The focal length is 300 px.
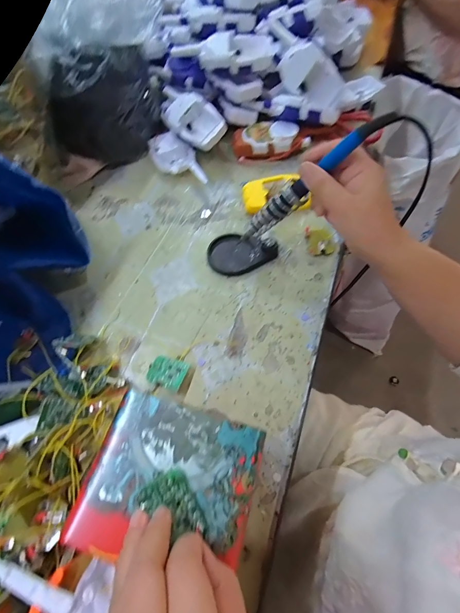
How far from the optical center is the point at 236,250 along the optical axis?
42.3 centimetres

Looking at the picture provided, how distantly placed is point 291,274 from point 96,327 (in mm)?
258

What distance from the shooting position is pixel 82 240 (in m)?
0.366

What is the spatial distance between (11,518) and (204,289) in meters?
0.286

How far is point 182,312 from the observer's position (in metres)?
0.381

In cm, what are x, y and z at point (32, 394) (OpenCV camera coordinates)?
(-20.6, 9.2, 31.0)

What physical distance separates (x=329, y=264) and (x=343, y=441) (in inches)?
9.30

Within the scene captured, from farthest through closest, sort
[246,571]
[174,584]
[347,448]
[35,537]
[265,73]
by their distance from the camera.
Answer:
[265,73] > [347,448] > [246,571] > [35,537] > [174,584]

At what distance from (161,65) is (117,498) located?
0.664 m

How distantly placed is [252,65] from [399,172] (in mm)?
341

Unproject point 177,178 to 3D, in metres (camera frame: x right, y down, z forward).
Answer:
(-0.086, -0.209, 0.501)

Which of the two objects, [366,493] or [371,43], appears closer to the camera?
[366,493]

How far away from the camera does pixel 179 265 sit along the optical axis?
416mm

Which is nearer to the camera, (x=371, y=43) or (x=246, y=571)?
(x=246, y=571)

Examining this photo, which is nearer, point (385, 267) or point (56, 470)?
point (56, 470)

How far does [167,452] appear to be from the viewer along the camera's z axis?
8.72 inches

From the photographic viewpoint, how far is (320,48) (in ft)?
1.543

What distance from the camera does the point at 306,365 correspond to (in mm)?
345

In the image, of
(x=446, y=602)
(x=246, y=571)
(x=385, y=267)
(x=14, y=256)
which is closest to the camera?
(x=446, y=602)

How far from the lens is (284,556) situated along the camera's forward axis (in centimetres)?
34.6

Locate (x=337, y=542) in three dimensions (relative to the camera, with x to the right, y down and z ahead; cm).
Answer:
(10.5, 23.1, 29.6)

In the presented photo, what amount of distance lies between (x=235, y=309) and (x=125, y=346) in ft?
0.462

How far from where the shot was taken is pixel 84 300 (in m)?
0.390
